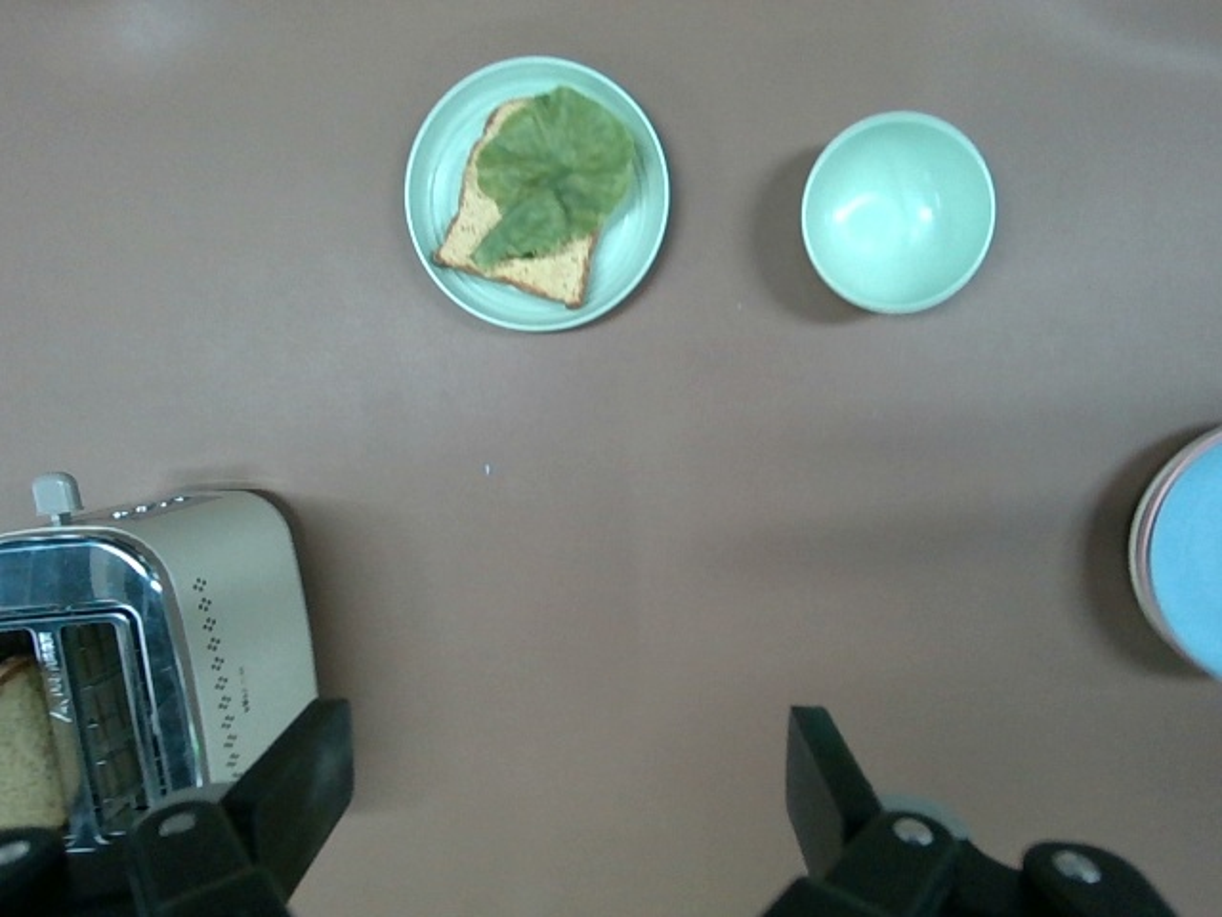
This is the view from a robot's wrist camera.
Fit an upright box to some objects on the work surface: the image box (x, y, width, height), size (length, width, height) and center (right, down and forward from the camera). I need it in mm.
1. mint green bowl: [802, 111, 193, 202]; [137, 133, 37]; [209, -178, 550] mm
2. mint green plate: [405, 57, 265, 275]; [200, 196, 16]; [-56, -200, 569] mm

